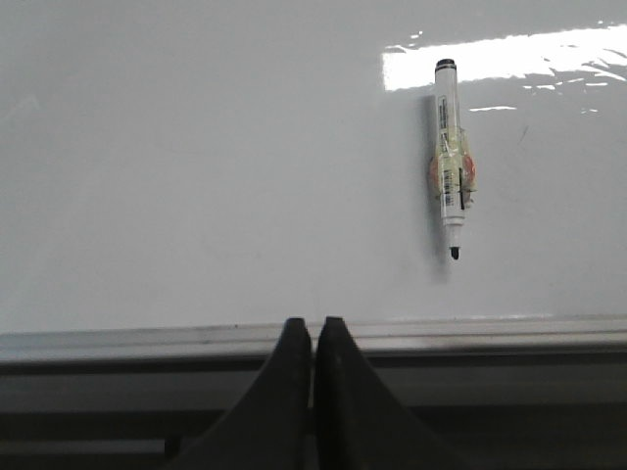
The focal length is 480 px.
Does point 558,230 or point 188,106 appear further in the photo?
point 188,106

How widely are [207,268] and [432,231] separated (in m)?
0.15

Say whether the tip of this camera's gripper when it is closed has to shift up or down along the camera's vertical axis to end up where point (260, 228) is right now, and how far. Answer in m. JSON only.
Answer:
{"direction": "up", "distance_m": 0.024}

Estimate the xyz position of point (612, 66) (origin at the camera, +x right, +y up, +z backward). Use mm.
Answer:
(217, 108, -354)

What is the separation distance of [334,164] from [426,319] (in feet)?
0.40

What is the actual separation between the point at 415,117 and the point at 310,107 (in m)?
0.08

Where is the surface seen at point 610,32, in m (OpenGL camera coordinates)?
(0.220, 0.135, -0.362)

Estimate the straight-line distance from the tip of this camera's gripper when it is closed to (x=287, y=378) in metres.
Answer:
0.03

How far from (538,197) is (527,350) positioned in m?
0.10

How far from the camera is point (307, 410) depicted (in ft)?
0.27

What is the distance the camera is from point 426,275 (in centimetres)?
31.9

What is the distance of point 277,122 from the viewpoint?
358mm

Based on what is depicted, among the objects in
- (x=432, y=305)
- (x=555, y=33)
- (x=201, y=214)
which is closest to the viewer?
(x=432, y=305)

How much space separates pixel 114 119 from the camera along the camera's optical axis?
36.6 centimetres

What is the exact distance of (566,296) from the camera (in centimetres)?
31.0

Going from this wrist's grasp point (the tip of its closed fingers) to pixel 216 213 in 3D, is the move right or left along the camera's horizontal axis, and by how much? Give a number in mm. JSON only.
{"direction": "left", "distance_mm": 68}

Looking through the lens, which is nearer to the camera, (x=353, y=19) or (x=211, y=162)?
(x=211, y=162)

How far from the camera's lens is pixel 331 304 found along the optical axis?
0.32 meters

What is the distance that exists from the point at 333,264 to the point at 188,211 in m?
0.11

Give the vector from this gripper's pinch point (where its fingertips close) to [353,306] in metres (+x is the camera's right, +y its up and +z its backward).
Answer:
(0.026, -0.027, -0.200)

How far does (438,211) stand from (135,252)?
0.21 metres

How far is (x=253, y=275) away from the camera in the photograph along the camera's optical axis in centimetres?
32.5

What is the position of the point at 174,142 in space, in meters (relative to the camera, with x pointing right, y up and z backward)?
(-0.103, 0.054, -0.357)

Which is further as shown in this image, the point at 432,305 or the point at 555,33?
the point at 555,33

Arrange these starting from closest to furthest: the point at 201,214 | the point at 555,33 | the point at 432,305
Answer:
the point at 432,305 → the point at 201,214 → the point at 555,33

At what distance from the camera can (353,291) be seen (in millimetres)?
318

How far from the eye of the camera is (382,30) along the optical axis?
14.74 inches
